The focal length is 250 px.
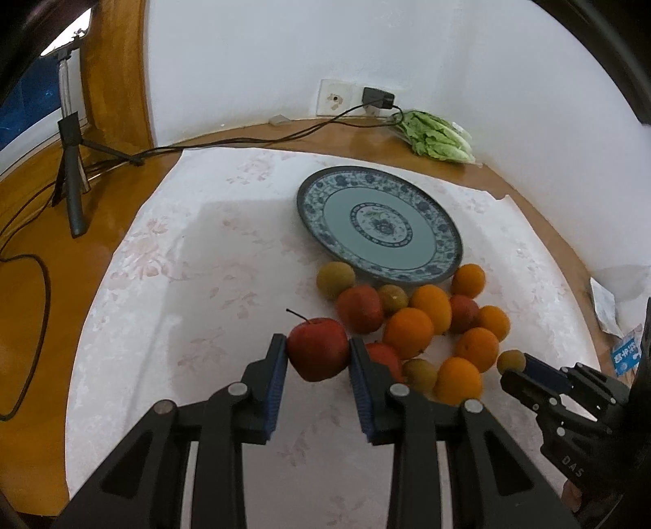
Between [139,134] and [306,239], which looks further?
[139,134]

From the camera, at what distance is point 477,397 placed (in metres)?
0.124

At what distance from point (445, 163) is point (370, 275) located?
41.5 centimetres

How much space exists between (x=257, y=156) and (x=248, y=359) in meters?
0.268

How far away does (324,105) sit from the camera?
1.433ft

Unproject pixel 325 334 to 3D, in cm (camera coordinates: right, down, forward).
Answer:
(0.4, 2.5, 10.9)

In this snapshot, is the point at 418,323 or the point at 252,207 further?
the point at 252,207

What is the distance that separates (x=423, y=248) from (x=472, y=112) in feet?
1.995

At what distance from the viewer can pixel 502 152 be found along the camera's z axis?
1.563 ft

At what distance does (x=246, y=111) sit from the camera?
0.367 m

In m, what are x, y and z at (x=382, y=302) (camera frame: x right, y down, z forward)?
(0.046, 0.017, 0.172)

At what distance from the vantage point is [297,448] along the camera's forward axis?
11.8cm

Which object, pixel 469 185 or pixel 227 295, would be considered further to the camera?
pixel 469 185

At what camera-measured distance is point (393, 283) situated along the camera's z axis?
0.185 m

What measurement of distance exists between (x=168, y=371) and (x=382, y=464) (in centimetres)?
14.3

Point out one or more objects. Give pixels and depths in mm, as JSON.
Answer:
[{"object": "apple", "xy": [318, 349], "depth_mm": 107}, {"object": "empty plate", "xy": [444, 232], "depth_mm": 246}]

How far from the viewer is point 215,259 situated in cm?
18.8

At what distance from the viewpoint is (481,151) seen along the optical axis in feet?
1.744
